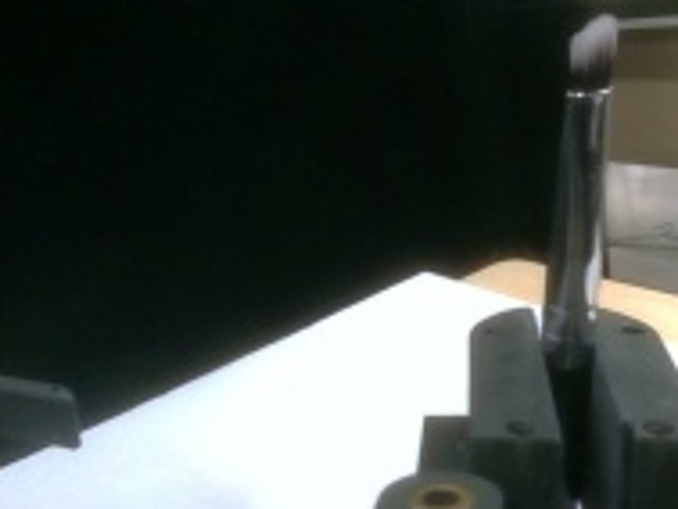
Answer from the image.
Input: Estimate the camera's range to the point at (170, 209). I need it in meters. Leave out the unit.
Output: 1.329
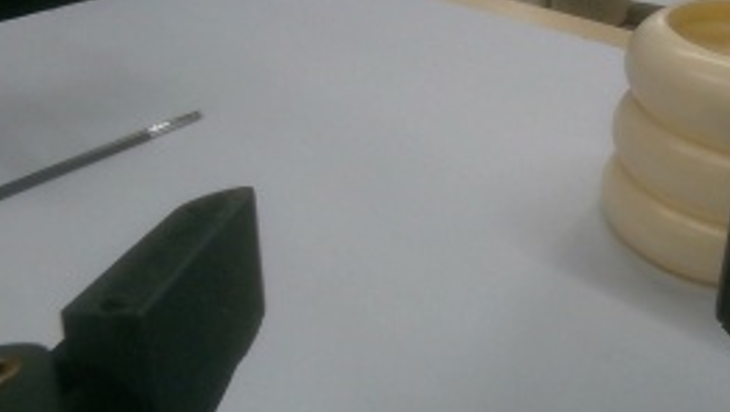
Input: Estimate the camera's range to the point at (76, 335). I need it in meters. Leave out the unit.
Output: 0.068
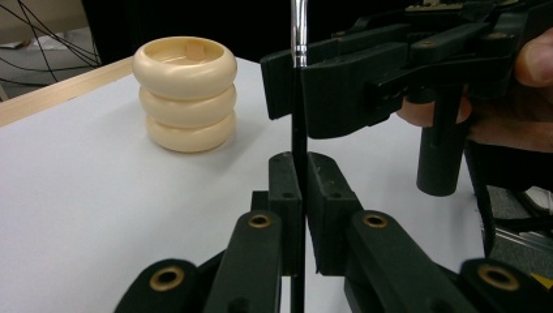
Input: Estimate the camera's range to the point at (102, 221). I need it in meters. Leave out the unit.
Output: 0.237
